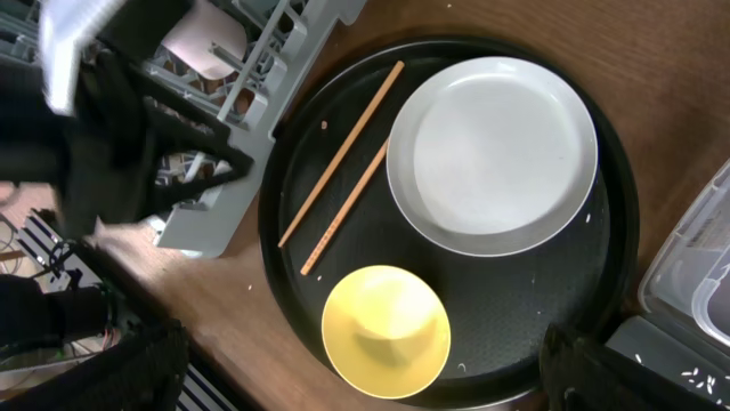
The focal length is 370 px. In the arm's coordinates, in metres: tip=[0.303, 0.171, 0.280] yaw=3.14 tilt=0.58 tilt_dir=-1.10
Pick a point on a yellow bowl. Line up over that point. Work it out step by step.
Yellow bowl: at (386, 331)
Where the gripper would land: (445, 262)
Error right in the picture ≈ -0.061 m
Error up in the picture ≈ -0.071 m
Picture right, in the arm's axes = (cos(yaw), sin(yaw)) = (cos(3.14), sin(3.14)) = (-1.000, 0.002)
Picture up, in the arm's axes = (-sin(yaw), cos(yaw)) = (-0.002, -1.000)
Move = error right * picture right + error up * picture up = -0.061 * (-1.000, 0.002) + (-0.071) * (-0.002, -1.000) = (0.061, 0.071) m
Target = tip + move = (0.303, 0.171) + (0.061, 0.071) = (0.364, 0.242) m
Length of the move = sqrt(0.061^2 + 0.071^2) = 0.094 m
Already lined up (within 0.02 m)? 0.094 >= 0.02, so no
